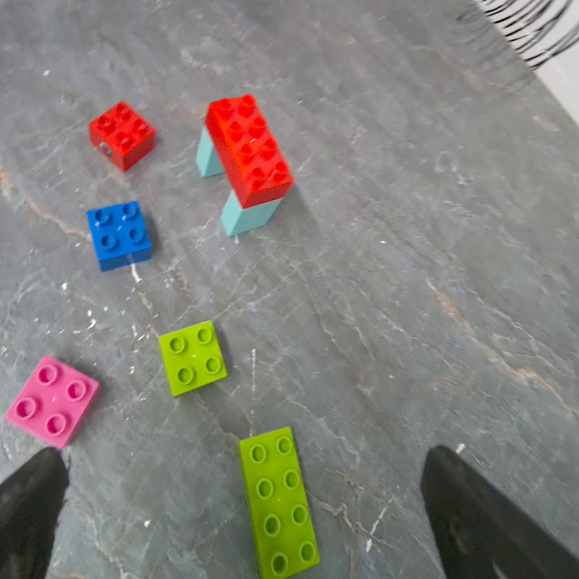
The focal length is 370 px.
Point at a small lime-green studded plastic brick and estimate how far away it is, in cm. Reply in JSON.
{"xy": [284, 539], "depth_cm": 19.5}
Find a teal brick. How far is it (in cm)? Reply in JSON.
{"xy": [241, 220], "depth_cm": 24.7}
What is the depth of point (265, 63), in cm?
33.9
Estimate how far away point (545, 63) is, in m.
0.481
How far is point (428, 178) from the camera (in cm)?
33.8
